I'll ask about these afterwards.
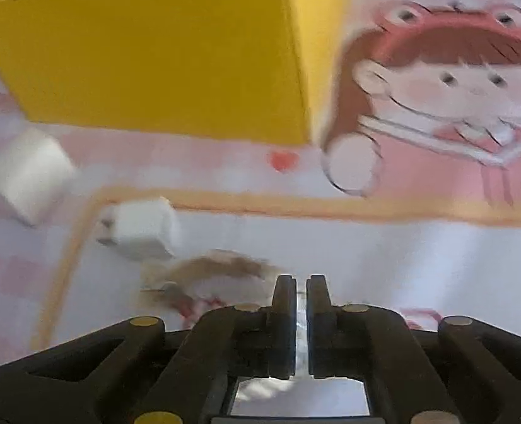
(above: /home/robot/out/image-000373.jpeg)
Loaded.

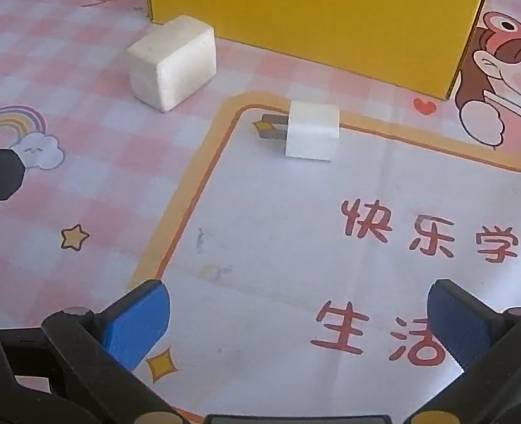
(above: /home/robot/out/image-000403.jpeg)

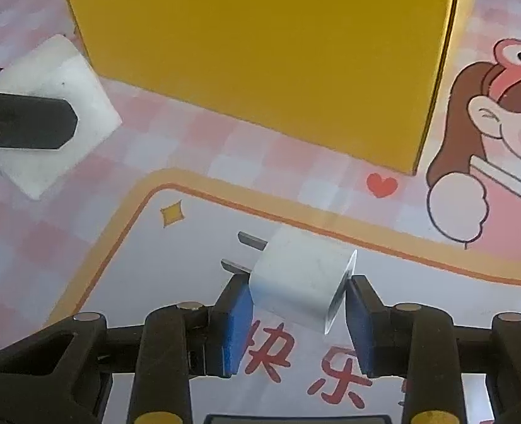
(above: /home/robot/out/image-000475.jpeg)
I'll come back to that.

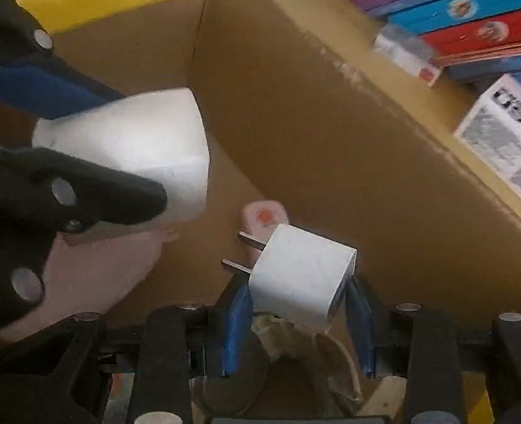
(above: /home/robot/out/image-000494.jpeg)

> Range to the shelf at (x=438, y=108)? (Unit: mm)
308
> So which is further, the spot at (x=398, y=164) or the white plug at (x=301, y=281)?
spot at (x=398, y=164)
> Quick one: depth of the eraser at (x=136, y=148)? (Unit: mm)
131
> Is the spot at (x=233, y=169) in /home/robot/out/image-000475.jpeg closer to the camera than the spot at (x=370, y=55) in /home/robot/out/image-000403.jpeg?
yes
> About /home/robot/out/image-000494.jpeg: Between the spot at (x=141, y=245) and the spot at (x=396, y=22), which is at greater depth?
spot at (x=396, y=22)
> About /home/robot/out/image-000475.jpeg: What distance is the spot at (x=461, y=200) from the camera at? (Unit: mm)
237
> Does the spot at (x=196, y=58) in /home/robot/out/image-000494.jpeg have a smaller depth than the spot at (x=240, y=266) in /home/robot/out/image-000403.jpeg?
no
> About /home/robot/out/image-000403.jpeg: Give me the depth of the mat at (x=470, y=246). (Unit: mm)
237
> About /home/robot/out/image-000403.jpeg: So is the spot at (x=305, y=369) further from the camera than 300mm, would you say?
no
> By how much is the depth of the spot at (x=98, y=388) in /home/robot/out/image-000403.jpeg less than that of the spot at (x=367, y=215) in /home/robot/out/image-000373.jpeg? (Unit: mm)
192
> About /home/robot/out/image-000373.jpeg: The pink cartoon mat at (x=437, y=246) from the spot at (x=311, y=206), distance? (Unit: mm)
75
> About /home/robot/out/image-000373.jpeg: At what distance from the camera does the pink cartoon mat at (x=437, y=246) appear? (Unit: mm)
240
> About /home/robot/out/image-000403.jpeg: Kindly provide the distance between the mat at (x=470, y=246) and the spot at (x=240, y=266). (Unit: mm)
123
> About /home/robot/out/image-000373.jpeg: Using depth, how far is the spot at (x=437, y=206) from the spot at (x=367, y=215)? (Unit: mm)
41
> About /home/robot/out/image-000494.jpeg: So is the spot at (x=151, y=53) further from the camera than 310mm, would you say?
no
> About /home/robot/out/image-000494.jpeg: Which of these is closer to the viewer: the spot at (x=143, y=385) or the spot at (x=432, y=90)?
spot at (x=143, y=385)
